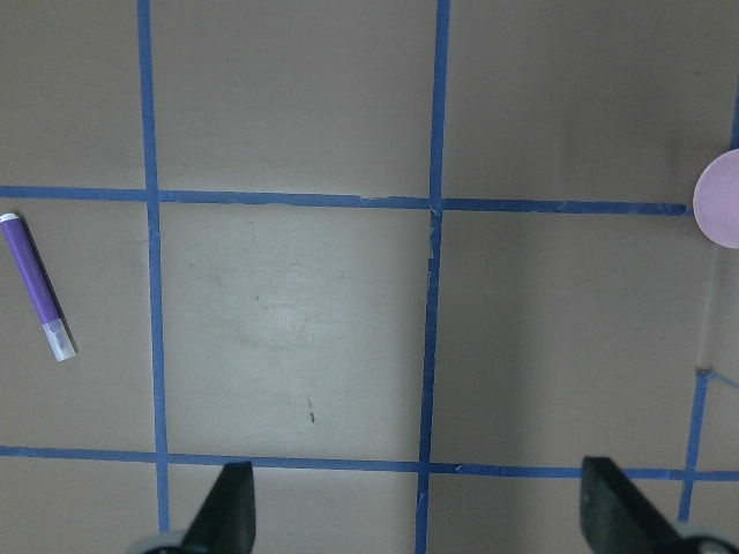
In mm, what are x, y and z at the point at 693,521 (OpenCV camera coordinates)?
(296, 228, 493)

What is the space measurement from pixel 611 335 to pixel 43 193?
0.51 metres

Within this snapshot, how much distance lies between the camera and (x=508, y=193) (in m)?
0.45

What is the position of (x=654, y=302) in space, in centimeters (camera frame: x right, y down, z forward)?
(24.1, 2.3, 45.9)

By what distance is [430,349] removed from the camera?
1.547 ft

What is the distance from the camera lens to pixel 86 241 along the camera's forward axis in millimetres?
463

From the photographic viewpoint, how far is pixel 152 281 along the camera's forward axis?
0.47m

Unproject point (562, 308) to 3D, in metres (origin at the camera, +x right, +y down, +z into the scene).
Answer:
(0.163, 0.028, 0.462)

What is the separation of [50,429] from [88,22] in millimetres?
361

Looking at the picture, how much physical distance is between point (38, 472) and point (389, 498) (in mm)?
332

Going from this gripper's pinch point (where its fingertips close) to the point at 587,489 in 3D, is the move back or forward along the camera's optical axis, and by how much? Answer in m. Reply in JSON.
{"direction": "back", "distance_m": 0.019}

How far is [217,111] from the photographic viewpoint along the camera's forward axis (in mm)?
442

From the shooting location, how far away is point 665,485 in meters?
0.49

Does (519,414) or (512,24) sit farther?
(519,414)

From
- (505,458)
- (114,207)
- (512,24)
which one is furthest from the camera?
(505,458)

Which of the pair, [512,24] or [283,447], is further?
[283,447]

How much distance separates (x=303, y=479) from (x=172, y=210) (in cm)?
27.0

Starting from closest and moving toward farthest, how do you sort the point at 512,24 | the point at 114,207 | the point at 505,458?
1. the point at 512,24
2. the point at 114,207
3. the point at 505,458

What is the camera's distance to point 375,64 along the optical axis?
0.43m

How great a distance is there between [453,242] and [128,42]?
0.31 metres

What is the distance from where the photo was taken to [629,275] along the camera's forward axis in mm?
456

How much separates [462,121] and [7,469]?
525mm

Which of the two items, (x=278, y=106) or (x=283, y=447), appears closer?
(x=278, y=106)

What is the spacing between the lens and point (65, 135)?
1.470ft

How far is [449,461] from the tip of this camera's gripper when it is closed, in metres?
0.35

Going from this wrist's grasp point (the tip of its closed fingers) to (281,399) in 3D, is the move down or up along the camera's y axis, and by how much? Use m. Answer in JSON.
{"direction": "down", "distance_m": 0.054}

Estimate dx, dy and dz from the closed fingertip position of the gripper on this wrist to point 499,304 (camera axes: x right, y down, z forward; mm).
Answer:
(96, -34, 303)
